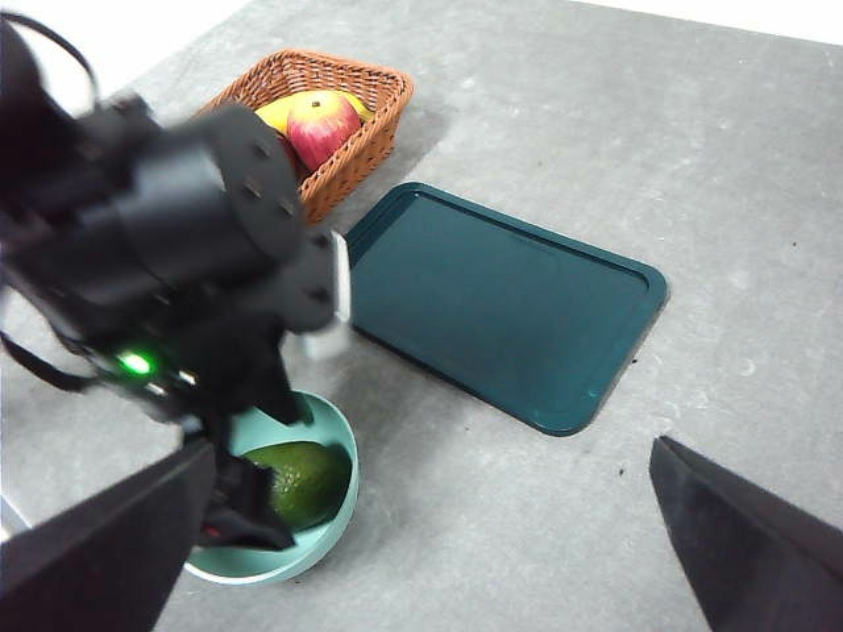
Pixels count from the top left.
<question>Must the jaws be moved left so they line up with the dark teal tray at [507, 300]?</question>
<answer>no</answer>
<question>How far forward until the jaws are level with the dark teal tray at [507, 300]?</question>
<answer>0.337 m</answer>
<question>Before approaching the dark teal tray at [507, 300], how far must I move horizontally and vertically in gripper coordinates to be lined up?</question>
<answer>0.060 m right, 0.088 m down</answer>
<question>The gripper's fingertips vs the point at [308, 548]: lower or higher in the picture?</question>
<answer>higher</answer>
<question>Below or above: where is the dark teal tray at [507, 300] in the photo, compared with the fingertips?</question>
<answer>above</answer>
